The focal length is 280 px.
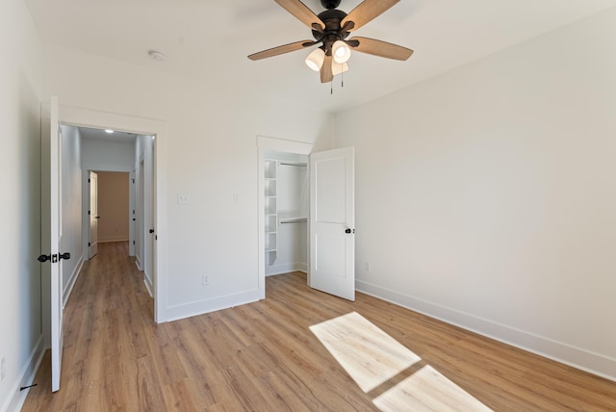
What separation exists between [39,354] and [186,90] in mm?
2724

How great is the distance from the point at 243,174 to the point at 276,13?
1.86 meters

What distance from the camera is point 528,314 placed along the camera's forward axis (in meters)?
2.41

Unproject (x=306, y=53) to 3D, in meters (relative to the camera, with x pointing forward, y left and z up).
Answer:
(2.57, 0.01, 1.41)

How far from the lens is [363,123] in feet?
12.8

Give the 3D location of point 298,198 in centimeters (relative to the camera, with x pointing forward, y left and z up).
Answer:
(523, 17, 14)

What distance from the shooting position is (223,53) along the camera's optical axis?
2.56 meters

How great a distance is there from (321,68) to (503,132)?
69.1 inches

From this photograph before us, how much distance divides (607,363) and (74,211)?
6.75 m

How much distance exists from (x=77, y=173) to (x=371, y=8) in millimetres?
5811

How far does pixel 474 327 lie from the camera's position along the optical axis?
9.05 feet

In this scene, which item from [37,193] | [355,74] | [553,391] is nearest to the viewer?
[553,391]

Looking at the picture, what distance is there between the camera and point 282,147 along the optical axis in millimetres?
3801

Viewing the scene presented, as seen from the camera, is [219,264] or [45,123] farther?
[219,264]

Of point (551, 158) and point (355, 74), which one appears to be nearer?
point (551, 158)

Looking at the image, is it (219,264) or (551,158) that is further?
(219,264)

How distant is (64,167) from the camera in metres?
3.62

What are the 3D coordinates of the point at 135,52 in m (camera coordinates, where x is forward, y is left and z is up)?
(2.55, 1.58, 1.40)

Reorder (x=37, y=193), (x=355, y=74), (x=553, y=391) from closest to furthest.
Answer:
(x=553, y=391) → (x=37, y=193) → (x=355, y=74)

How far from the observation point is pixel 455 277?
115 inches

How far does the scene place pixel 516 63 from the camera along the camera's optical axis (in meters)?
2.45

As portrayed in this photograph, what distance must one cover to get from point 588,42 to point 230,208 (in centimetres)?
354

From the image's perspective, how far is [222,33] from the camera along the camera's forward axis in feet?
7.38
